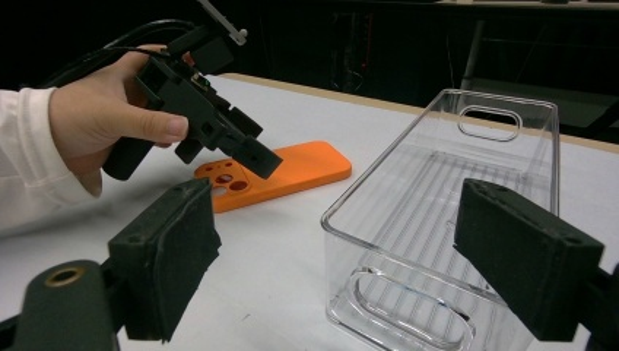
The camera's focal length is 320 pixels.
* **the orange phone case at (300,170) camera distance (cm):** 32
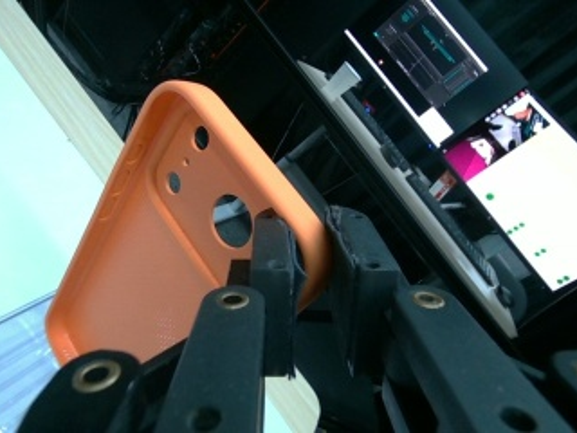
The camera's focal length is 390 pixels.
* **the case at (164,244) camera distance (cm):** 16
